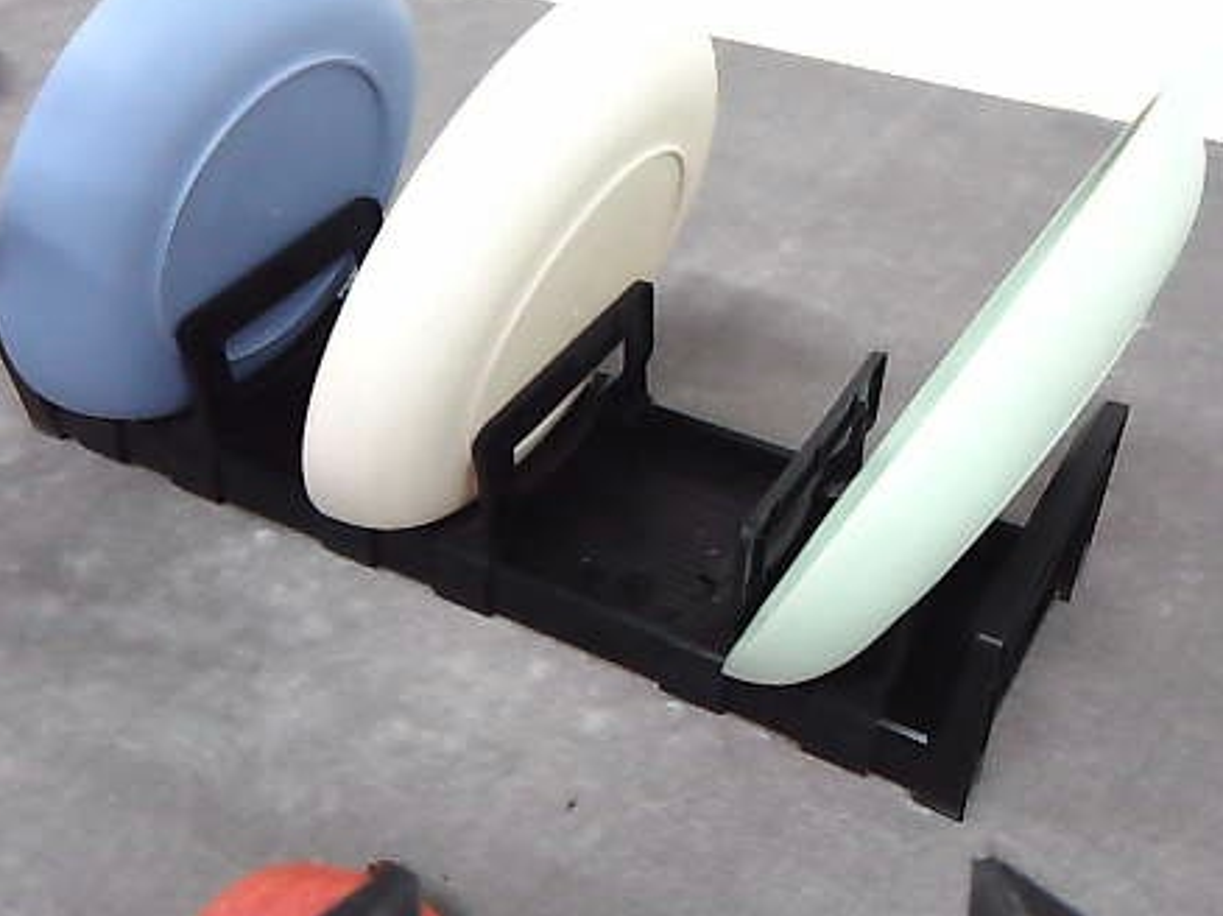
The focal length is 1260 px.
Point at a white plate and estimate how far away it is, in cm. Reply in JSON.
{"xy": [545, 202], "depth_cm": 33.9}
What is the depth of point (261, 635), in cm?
43.4
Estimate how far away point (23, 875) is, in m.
0.368
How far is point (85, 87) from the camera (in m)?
0.350
